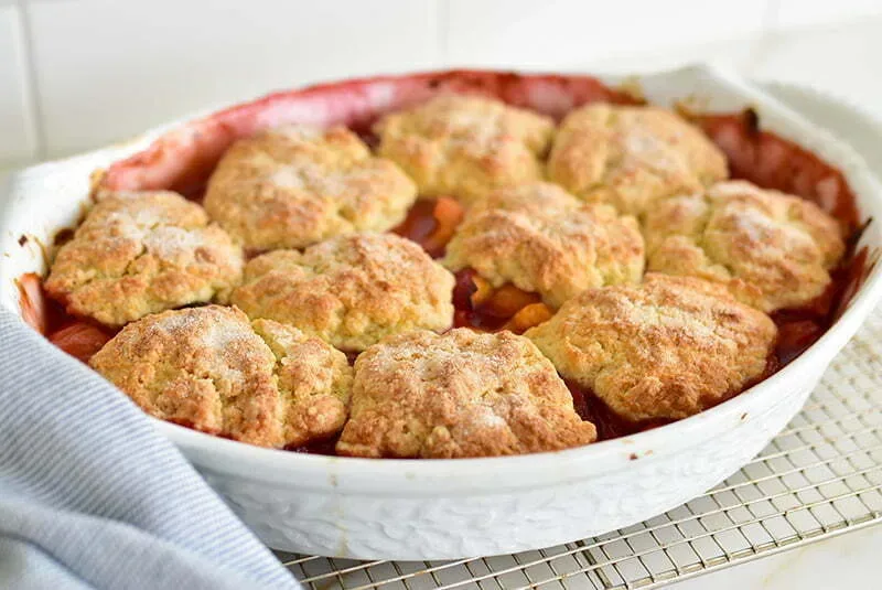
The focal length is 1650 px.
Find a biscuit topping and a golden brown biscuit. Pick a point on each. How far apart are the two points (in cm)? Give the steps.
Biscuit topping: pixel (458, 399), depth ≈ 49.1 cm
Golden brown biscuit: pixel (229, 376), depth ≈ 50.3 cm
Gap in the image plane ≈ 7.0 cm
Depth gap = 50.3 - 49.1 = 1.2 cm
Total distance = sqrt(gap in the image plane^2 + depth gap^2) = sqrt(7.0^2 + 1.2^2) = 7.1 cm
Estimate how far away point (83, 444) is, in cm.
45.4
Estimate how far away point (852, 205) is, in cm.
62.2
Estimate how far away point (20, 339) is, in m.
0.481
